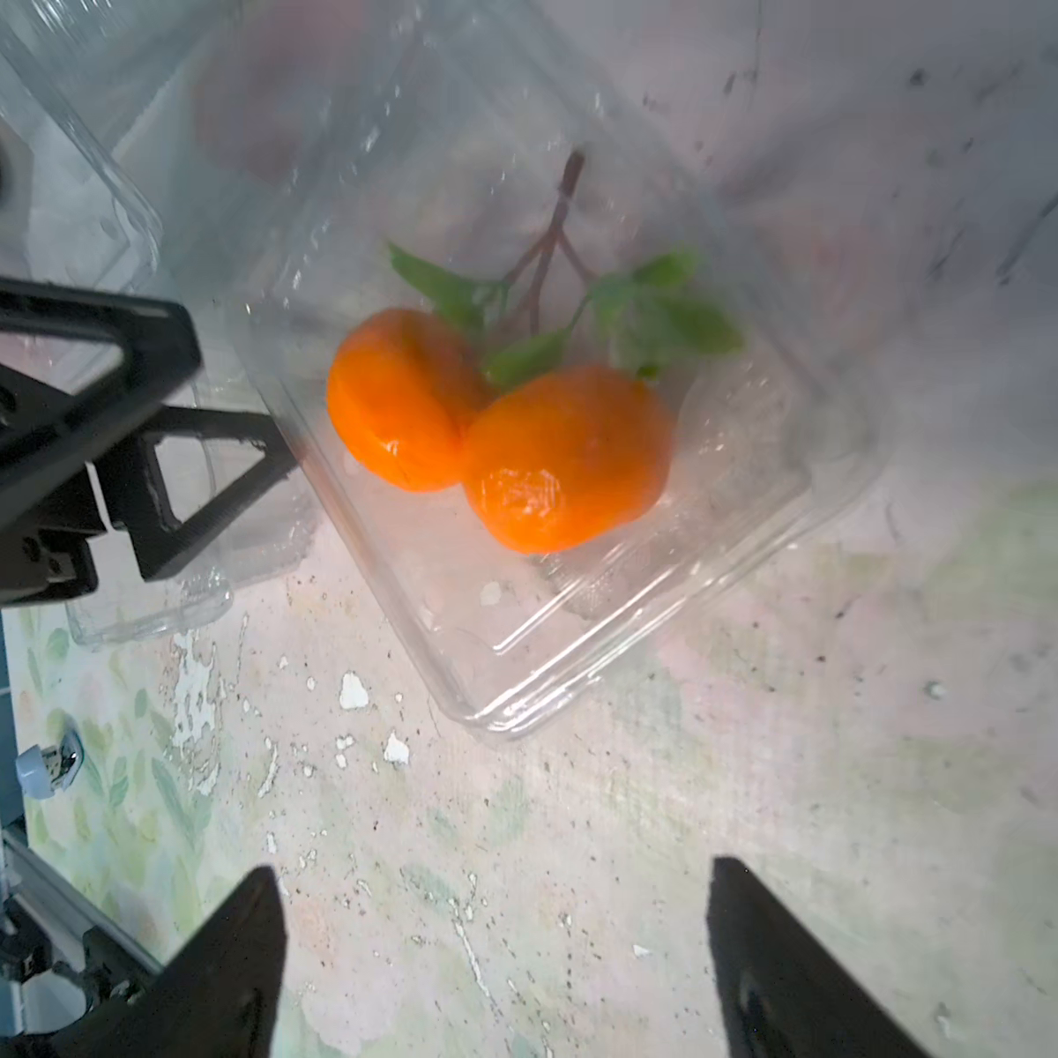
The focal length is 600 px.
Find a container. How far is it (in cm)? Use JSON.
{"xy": [475, 104], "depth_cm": 22.1}
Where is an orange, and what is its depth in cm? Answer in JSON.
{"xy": [569, 446], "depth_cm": 15.1}
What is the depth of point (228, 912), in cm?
8.2
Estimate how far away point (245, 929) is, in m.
0.08
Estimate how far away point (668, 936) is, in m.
0.21
